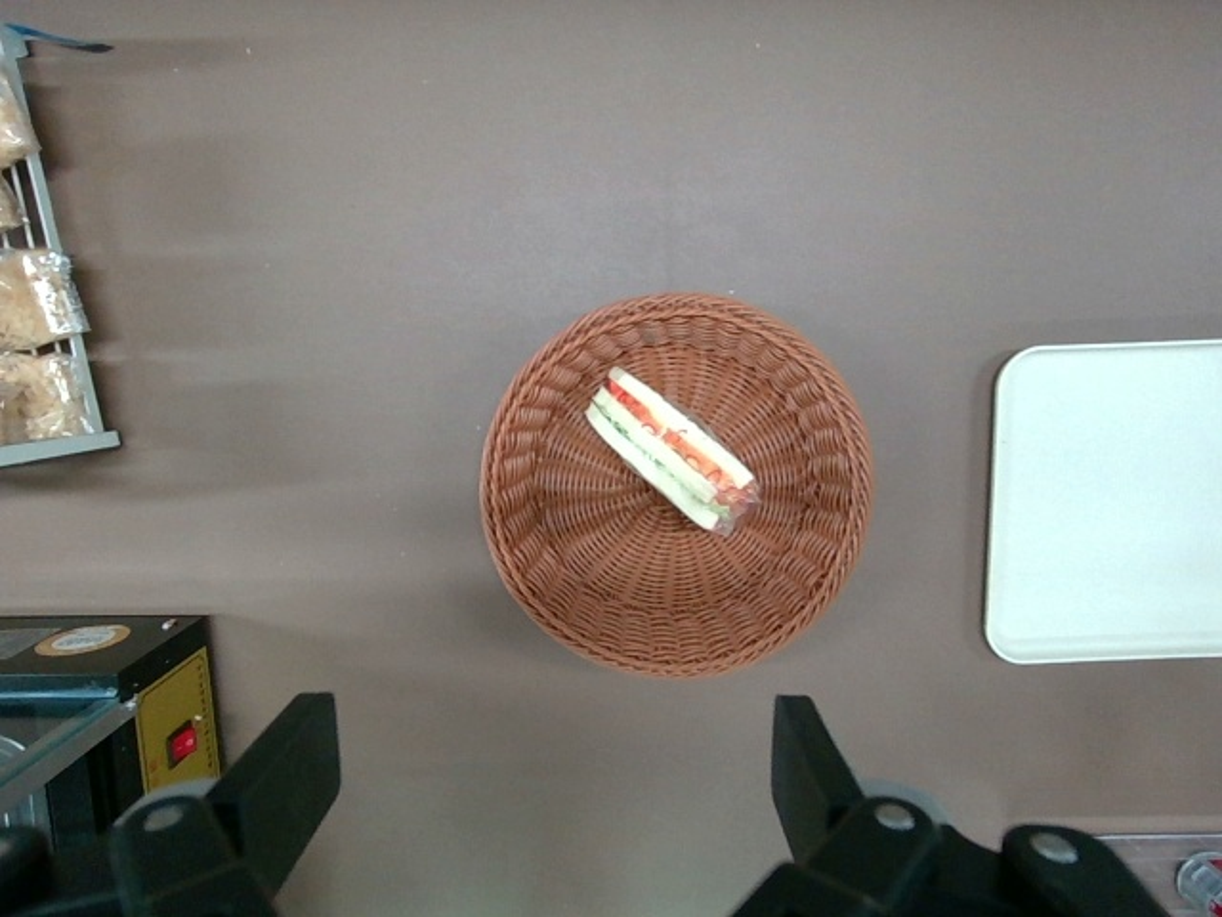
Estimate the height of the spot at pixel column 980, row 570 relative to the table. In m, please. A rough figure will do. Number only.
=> 0.00
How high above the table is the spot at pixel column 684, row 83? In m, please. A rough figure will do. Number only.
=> 0.00
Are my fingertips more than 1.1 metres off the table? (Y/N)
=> N
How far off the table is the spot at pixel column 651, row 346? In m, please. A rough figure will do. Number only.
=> 0.02
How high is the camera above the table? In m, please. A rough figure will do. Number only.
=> 0.60
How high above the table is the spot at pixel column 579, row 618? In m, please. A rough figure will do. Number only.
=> 0.04
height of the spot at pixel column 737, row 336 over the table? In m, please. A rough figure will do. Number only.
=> 0.04
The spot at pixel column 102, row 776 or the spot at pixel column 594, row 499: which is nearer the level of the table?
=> spot at pixel column 594, row 499
